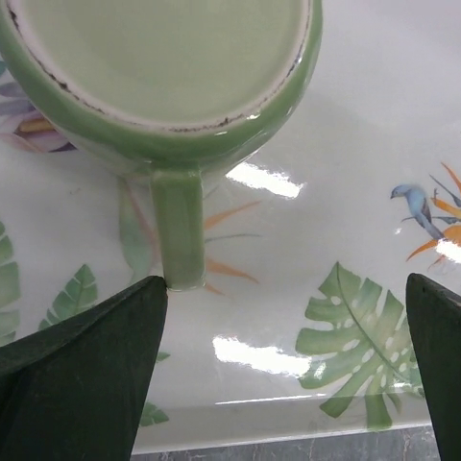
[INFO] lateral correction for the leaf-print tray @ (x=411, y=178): right
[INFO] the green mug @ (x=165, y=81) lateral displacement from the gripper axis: 2.7 centimeters left
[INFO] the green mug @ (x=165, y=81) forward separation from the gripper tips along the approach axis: 0.8 centimeters
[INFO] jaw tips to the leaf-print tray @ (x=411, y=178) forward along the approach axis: 7.9 centimeters
